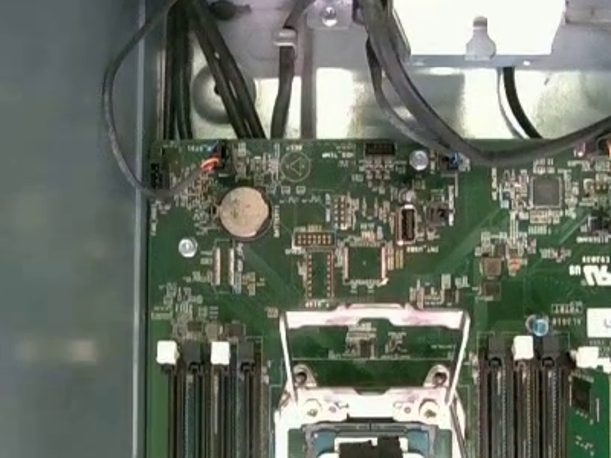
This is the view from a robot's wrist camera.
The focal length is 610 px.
<question>Depth estimate for the point at (591, 225), please. Tell me briefly.</question>
<answer>0.238 m or so.</answer>
<question>For this image, determine the depth of the point at (349, 254). Tell me briefly.</question>
<answer>Close to 0.246 m.</answer>
<question>From the camera, how far is the point at (593, 457)? Tell me briefly.</question>
<answer>0.214 m or so.</answer>
